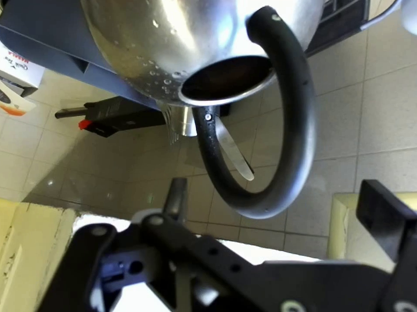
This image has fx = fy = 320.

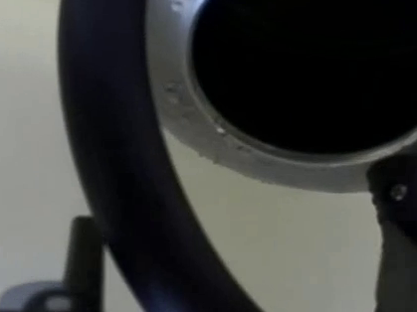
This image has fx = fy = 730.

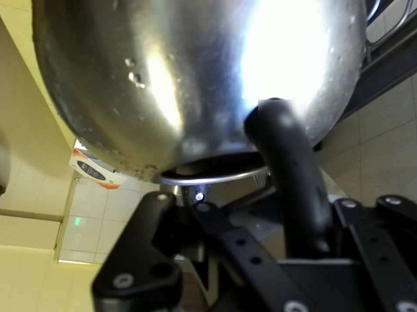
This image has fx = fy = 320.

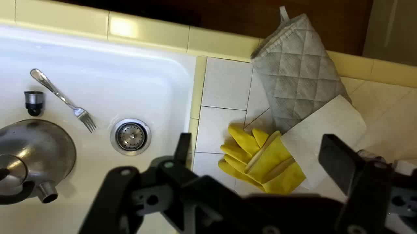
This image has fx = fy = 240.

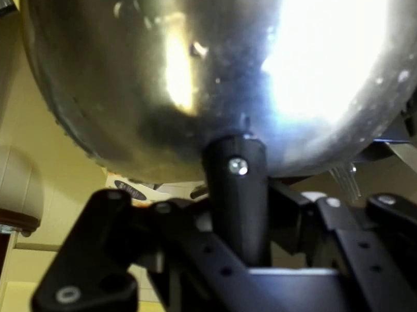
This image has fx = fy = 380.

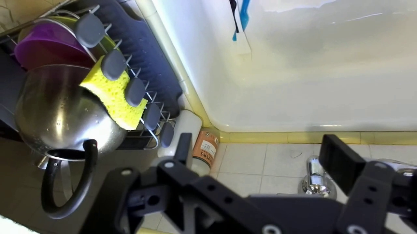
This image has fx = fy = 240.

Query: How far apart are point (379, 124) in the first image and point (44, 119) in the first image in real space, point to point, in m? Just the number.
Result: 1.048
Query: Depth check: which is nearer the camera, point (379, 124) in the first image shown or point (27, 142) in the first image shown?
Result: point (379, 124) in the first image shown
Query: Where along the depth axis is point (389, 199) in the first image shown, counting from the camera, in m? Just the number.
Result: 0.133
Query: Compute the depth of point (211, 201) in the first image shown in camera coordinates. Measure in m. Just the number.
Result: 0.678
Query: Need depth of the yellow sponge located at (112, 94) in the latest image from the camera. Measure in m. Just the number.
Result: 0.385
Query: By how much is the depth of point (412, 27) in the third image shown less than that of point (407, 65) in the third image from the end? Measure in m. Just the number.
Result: 0.243
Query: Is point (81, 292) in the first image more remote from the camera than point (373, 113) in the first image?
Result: No
